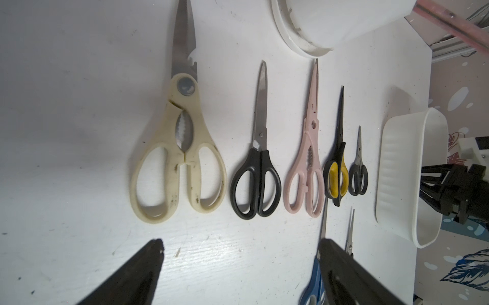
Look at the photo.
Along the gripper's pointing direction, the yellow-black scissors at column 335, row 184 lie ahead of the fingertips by 15.1 cm.
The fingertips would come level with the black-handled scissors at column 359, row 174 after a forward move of 19.4 cm.
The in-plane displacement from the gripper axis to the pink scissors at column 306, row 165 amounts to 9.2 cm right and 4.2 cm down.
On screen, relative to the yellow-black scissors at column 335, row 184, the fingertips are lower.
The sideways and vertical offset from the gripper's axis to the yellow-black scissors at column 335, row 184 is 14.5 cm right and 7.8 cm down.
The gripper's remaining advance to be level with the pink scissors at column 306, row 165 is 14.6 cm.
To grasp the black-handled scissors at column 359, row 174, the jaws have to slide right.
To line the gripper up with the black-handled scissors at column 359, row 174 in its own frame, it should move 21.1 cm right and 8.8 cm down.
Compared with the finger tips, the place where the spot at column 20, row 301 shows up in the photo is lower.
